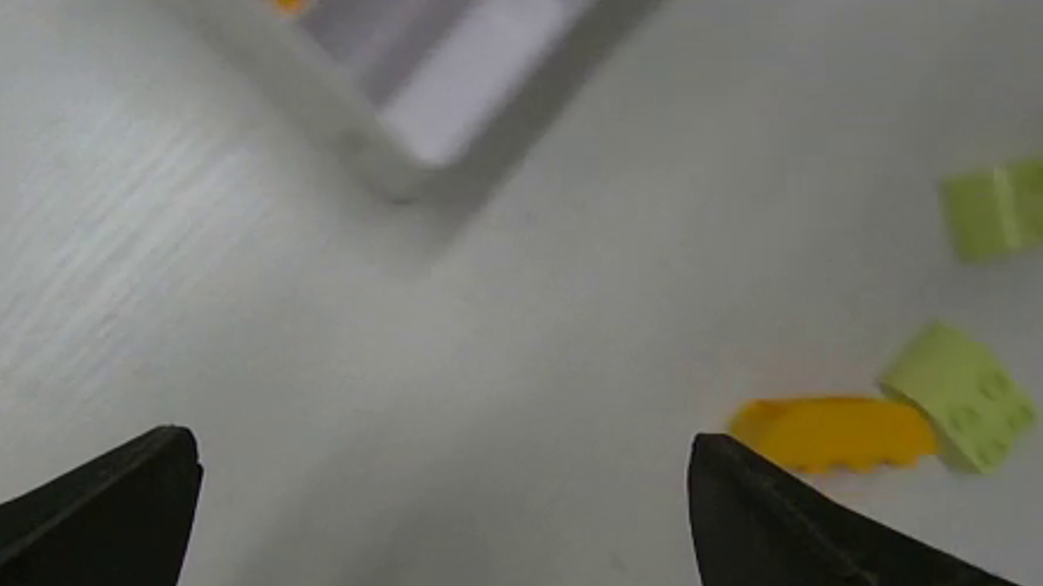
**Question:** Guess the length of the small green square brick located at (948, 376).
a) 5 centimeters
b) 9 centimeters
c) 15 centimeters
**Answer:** a

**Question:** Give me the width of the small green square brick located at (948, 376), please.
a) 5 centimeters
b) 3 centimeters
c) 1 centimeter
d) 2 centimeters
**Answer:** b

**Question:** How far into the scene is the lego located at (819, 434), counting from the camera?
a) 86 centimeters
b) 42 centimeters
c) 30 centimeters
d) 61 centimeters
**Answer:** c

